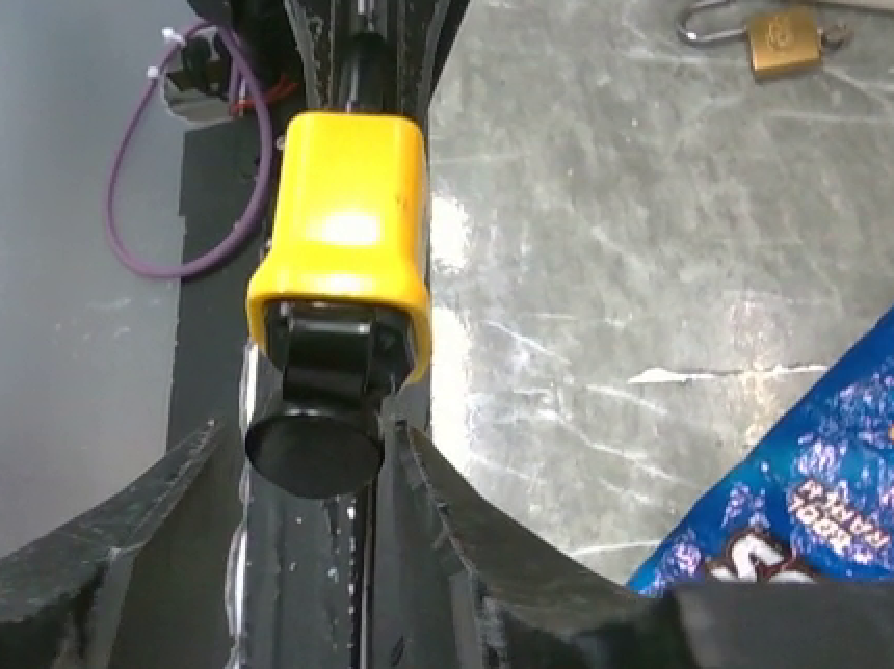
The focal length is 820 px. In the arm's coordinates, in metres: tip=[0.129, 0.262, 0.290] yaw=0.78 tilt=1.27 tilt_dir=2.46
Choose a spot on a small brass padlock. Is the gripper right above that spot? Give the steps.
Small brass padlock: at (786, 38)
Going straight down, the gripper lands at: (308, 445)
Error right in the picture ~ 0.163 m
Error up in the picture ~ 0.272 m
Picture right, in the arm's axes = (cos(yaw), sin(yaw)) = (cos(0.78), sin(0.78)) = (0.711, 0.703)
Picture up, in the arm's axes = (-sin(yaw), cos(yaw)) = (-0.703, 0.711)
Move = error right * picture right + error up * picture up = 0.163 * (0.711, 0.703) + 0.272 * (-0.703, 0.711) = (-0.075, 0.308) m
New position = tip + move = (0.129, 0.262) + (-0.075, 0.308) = (0.054, 0.570) m
Distance to move = sqrt((-0.075)**2 + 0.308**2) = 0.317 m
Lined up (within 0.02 m)? 0.317 >= 0.02, so no
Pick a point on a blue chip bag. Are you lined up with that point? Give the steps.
Blue chip bag: at (865, 489)
Going straight down, the gripper lands at: (308, 445)
Error right in the picture ~ 0.146 m
Error up in the picture ~ 0.031 m (measured parallel to the ground, though from here the point appears below the landing spot)
Picture right, in the arm's axes = (cos(yaw), sin(yaw)) = (cos(0.78), sin(0.78)) = (0.711, 0.703)
Picture up, in the arm's axes = (-sin(yaw), cos(yaw)) = (-0.703, 0.711)
Move = error right * picture right + error up * picture up = 0.146 * (0.711, 0.703) + 0.031 * (-0.703, 0.711) = (0.082, 0.125) m
New position = tip + move = (0.129, 0.262) + (0.082, 0.125) = (0.211, 0.387) m
Distance to move = sqrt(0.082**2 + 0.125**2) = 0.149 m
Lined up (within 0.02 m)? 0.149 >= 0.02, so no
